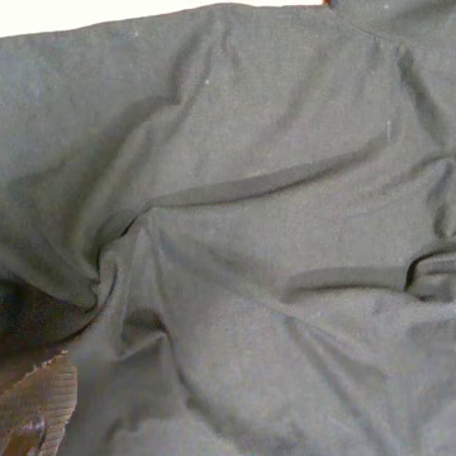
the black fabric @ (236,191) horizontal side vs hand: left
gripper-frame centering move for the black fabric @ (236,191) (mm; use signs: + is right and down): -25, 29
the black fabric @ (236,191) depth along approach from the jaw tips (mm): 194
